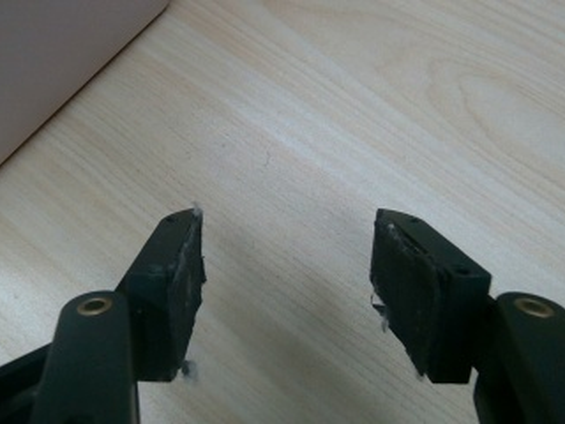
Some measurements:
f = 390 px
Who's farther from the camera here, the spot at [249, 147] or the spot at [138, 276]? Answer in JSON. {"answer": "spot at [249, 147]"}
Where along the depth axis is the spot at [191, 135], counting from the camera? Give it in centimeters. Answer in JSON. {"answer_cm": 13.9}
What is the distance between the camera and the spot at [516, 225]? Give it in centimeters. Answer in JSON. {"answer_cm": 14.0}
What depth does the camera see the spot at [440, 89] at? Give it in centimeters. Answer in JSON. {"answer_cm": 15.6}
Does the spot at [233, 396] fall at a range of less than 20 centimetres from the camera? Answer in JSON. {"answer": true}
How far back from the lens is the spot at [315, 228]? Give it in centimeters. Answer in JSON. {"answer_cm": 13.2}
